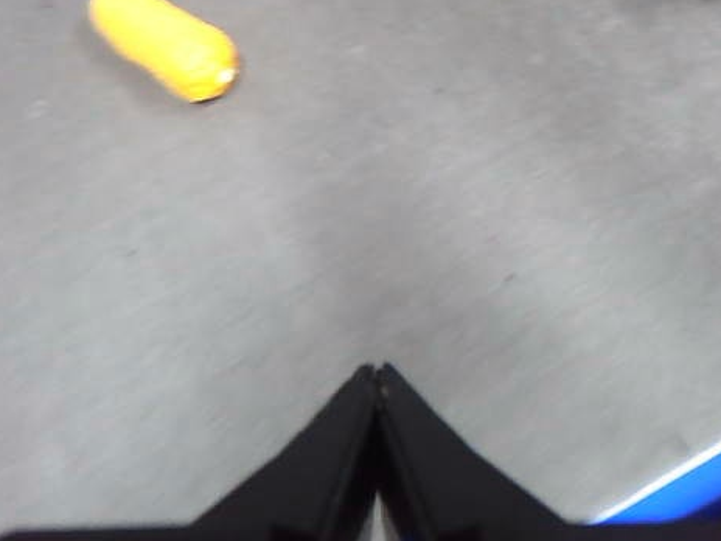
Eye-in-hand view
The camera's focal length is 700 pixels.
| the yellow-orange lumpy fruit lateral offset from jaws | 13.7 cm to the left |
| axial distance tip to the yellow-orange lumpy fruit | 36.6 cm |
